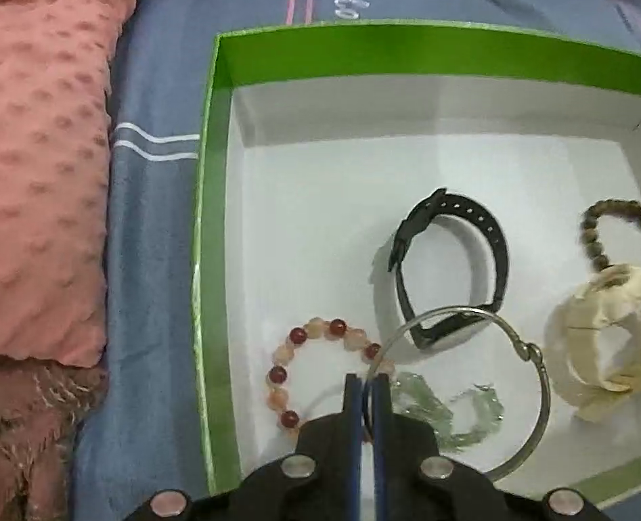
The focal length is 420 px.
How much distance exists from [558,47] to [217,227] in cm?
18.7

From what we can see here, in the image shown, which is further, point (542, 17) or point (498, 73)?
point (542, 17)

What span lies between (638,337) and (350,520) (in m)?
0.21

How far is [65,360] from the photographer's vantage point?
16.8 cm

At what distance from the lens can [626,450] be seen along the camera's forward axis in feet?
0.52

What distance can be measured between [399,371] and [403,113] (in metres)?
0.14

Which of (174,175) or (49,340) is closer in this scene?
(49,340)

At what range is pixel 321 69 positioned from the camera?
0.615ft

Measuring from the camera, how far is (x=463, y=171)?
0.22 meters

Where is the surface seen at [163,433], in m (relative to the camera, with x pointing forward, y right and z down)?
(0.176, -0.076, 0.080)

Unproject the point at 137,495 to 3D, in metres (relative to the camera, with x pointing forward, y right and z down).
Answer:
(0.165, -0.092, 0.111)

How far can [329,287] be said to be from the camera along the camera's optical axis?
0.20m

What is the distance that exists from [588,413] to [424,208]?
133 millimetres

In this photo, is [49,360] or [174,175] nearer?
[49,360]

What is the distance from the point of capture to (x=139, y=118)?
0.23m

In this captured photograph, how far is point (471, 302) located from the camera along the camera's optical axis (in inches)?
7.57

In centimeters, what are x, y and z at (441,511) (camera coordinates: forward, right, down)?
(6.6, 2.2, 4.7)

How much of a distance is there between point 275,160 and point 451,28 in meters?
0.11

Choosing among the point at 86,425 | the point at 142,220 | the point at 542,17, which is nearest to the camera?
the point at 86,425

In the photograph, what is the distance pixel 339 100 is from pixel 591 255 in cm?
16.3

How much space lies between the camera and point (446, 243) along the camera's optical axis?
20.3 cm

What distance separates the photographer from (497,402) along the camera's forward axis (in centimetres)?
17.2

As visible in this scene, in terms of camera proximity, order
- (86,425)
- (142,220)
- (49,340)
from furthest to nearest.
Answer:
(142,220) → (86,425) → (49,340)
